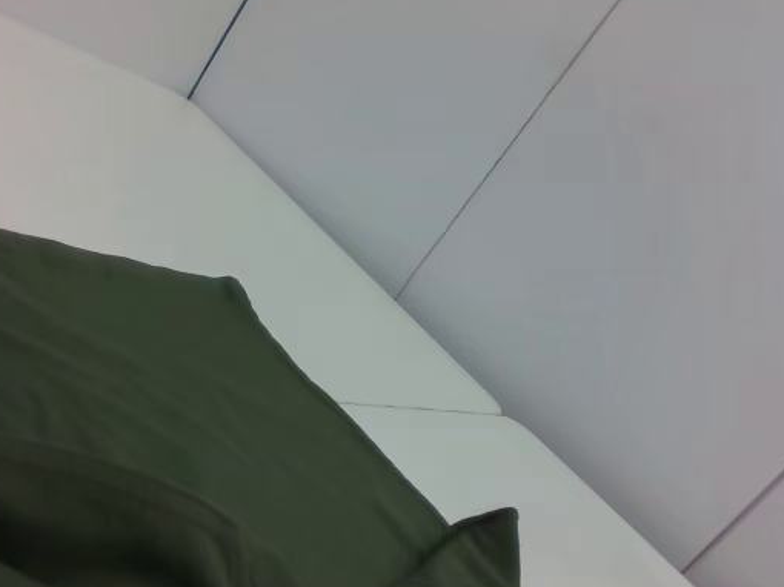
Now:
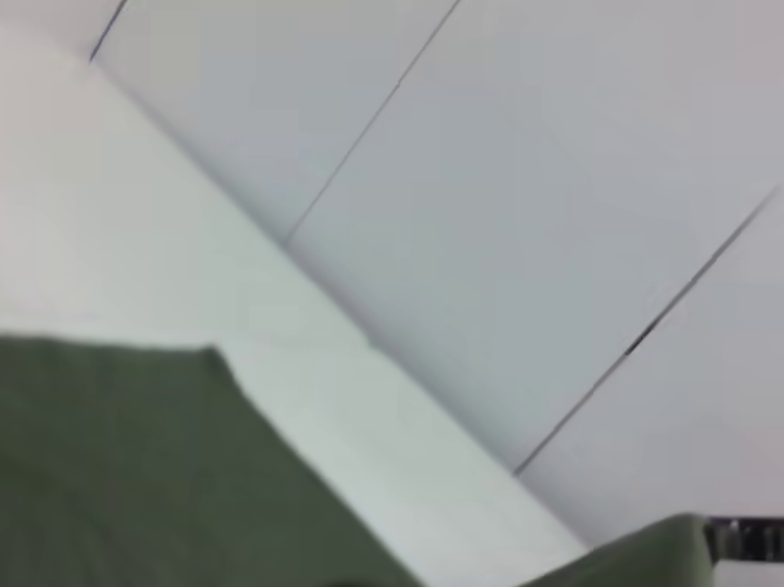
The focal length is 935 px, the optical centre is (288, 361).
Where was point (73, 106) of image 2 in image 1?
[163, 147]
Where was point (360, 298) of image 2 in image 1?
[484, 360]
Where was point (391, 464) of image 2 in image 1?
[534, 579]
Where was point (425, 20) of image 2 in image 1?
[563, 42]
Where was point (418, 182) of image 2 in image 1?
[555, 226]
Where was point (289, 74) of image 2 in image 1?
[404, 107]
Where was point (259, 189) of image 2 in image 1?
[367, 236]
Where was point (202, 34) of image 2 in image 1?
[306, 67]
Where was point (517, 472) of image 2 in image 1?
[680, 576]
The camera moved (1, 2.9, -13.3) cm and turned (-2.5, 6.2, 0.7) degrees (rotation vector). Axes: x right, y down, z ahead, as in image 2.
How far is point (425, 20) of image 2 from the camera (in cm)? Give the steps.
Match in image 1: (563, 42)
Lens distortion: small
With the camera's turn undone = (563, 42) rotated by (2.5, -6.2, -0.7) degrees = (455, 2)
Disparity in x = 455 − 425 = 30 px
Pixels from centre = 455 − 288 = 167 px
Depth = (focal length × move right − pixels from centre × move ahead) / disparity = (935 × 1 − 167 × (-13.3)) / 30 = (935 − (-2221.1)) / 30 = 3156.1 / 30 = 105.2 cm
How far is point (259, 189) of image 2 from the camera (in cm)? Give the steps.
Match in image 1: (367, 236)
Lens distortion: small
With the camera's turn undone = (367, 236) rotated by (2.5, -6.2, -0.7) degrees = (264, 194)
Disparity in x = 264 − 259 = 5 px, too small to triangulate
Depth by eye ≈ 117.5 cm
